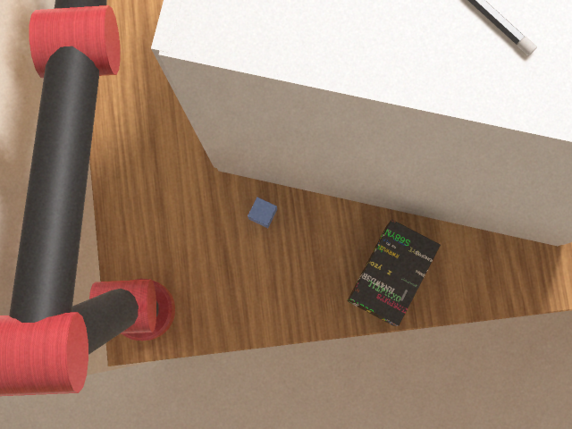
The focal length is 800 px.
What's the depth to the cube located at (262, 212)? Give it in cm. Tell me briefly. Somewhere near 108.9 cm.
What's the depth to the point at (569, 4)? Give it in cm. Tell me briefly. Somewhere near 65.3 cm.
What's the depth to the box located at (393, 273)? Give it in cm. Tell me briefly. Somewhere near 103.8 cm.
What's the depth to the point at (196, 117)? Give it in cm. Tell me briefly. Somewhere near 84.1 cm.
